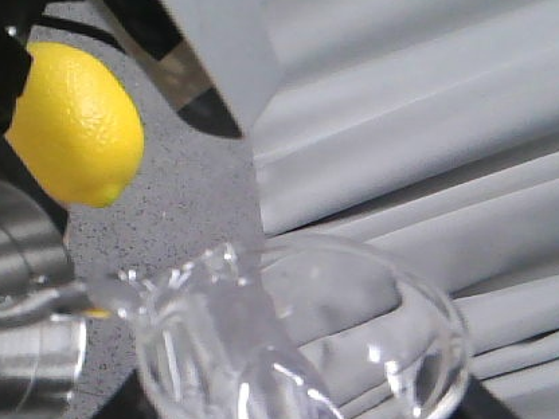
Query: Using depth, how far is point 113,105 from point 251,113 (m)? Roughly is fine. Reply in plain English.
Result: That's roughly 0.18 metres.
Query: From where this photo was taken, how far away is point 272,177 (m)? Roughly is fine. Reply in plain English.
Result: Estimated at 0.74 metres.
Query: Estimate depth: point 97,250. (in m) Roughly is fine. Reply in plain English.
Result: About 0.42 metres.
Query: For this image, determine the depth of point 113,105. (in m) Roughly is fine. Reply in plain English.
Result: Roughly 0.33 metres from the viewpoint.
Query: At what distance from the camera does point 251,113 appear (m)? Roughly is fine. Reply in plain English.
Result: Depth: 0.17 metres.
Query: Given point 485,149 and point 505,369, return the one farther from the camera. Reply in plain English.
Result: Point 485,149 is further away.
